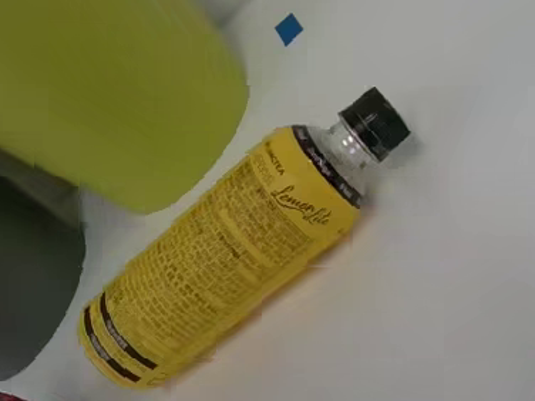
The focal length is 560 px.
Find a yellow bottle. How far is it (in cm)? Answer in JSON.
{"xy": [225, 258], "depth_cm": 27.2}
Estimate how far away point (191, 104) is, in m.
0.39
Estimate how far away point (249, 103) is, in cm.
42.9
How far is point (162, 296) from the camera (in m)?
0.28
